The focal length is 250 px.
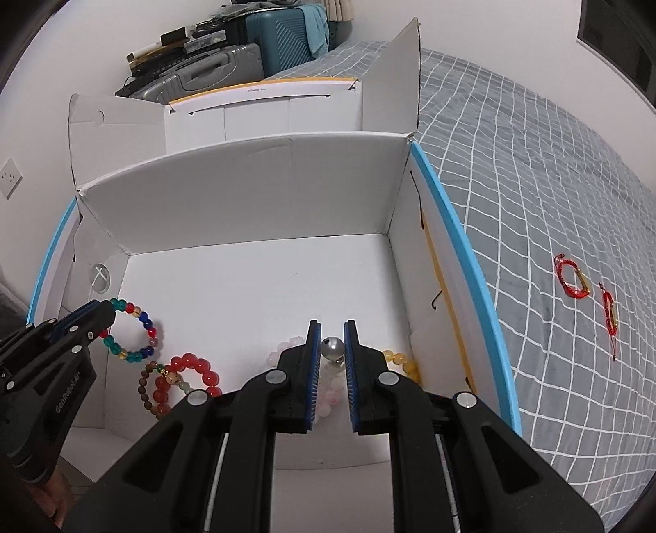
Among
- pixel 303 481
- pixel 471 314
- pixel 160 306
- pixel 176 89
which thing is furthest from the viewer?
pixel 176 89

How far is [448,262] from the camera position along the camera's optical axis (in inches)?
5.25

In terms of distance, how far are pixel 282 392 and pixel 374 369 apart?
0.110 ft

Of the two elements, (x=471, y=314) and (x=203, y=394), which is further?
(x=471, y=314)

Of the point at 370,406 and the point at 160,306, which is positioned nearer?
the point at 370,406

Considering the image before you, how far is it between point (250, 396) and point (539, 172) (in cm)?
63.7

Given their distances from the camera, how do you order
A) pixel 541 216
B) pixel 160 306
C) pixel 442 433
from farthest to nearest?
pixel 541 216, pixel 160 306, pixel 442 433

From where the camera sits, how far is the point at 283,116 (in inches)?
13.52

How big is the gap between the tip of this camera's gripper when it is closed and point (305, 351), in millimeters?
39

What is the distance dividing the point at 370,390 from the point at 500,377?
64 millimetres

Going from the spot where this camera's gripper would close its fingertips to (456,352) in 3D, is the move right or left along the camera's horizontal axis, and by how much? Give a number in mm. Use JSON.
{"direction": "right", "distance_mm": 69}

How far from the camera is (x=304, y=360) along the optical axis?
8.8 centimetres

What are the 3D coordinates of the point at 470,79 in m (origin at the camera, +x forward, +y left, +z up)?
(0.606, -0.472, 0.655)

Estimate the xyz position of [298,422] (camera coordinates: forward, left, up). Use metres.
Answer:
(0.062, 0.010, -0.044)

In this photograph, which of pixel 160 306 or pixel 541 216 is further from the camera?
pixel 541 216

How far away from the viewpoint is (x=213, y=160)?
0.171m

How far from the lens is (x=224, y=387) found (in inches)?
7.19

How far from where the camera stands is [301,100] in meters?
0.335

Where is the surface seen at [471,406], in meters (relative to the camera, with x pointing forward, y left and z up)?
(0.059, -0.041, -0.042)

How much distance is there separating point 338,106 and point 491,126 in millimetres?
429

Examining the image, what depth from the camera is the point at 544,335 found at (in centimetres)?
20.3

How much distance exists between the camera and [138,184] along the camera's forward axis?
170 mm

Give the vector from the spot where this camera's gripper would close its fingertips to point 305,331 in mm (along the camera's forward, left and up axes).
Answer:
(82, 26, -19)

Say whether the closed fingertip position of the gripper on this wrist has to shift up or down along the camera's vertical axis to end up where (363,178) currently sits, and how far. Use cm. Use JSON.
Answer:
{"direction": "up", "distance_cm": 11.1}

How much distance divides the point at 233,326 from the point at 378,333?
0.424ft

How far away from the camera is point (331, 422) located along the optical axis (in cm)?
17.2

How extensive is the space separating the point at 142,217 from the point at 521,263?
0.434 m
